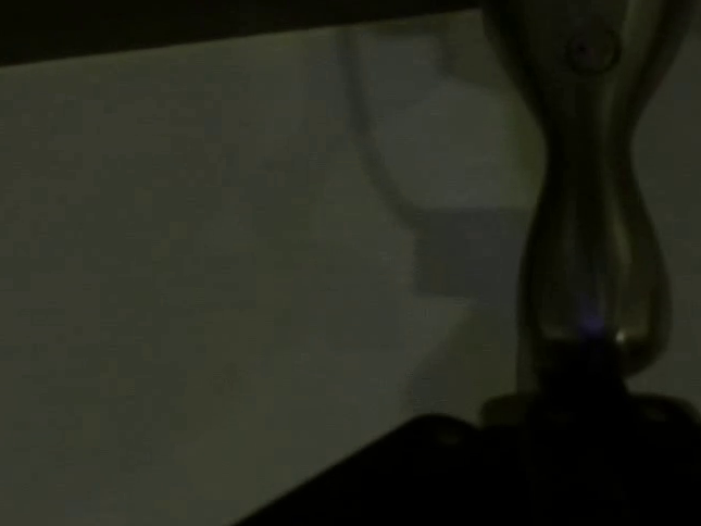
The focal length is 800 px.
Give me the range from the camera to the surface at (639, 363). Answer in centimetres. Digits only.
14.9
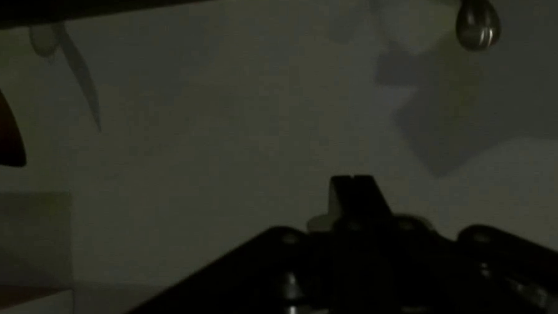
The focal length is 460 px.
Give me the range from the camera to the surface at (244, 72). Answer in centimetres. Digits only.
51.5
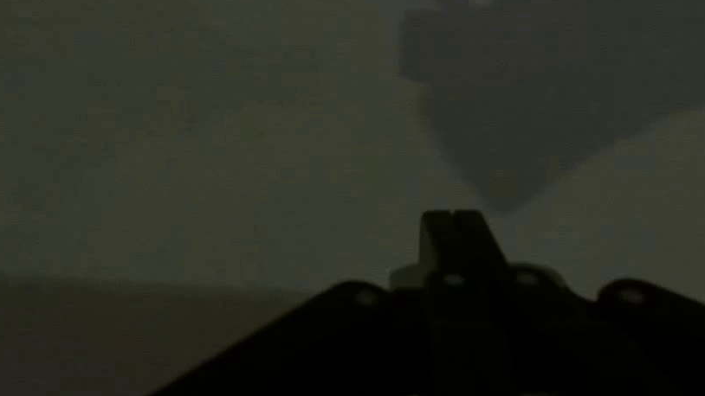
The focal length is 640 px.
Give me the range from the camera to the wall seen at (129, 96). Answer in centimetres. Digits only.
34.4
